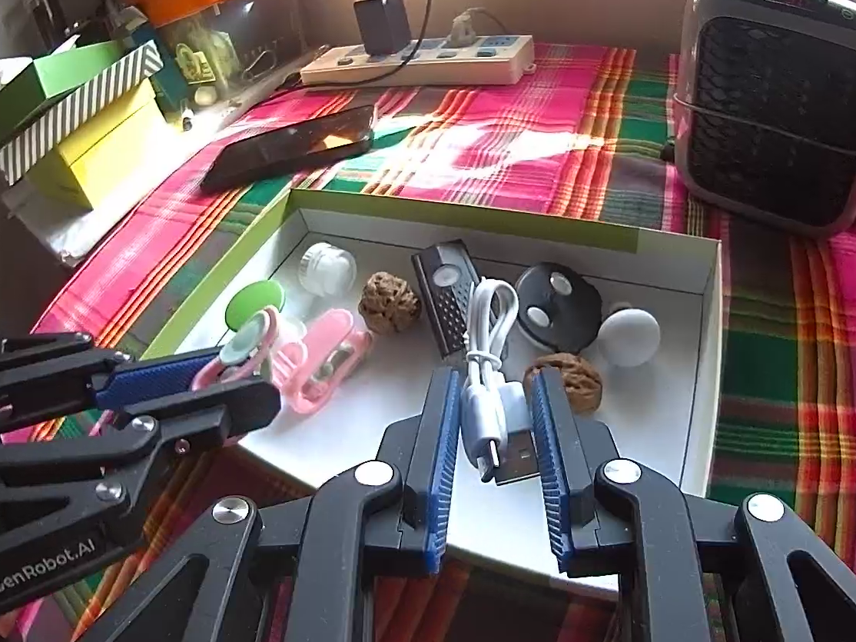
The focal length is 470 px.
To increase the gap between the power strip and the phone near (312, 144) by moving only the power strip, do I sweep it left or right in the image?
Right.

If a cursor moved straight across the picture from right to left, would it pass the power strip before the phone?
Yes.

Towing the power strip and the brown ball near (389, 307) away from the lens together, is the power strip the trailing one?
No.

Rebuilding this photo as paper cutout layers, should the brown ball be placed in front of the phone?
Yes.

